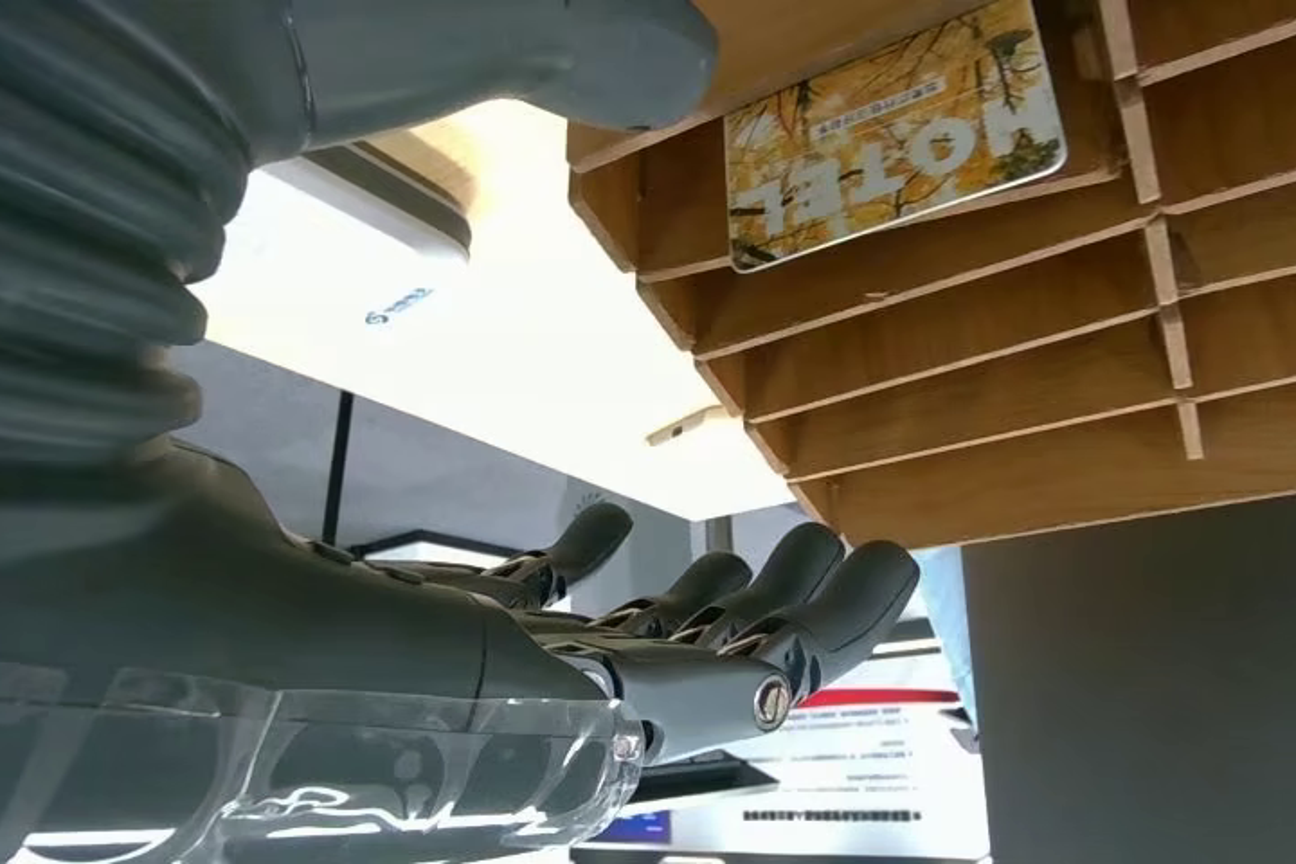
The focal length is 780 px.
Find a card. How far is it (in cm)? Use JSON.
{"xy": [893, 132], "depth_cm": 12.5}
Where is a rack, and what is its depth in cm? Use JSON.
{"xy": [1223, 413], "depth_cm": 19.5}
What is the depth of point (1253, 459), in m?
0.189
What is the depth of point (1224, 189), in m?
0.141
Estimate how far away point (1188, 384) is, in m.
0.175
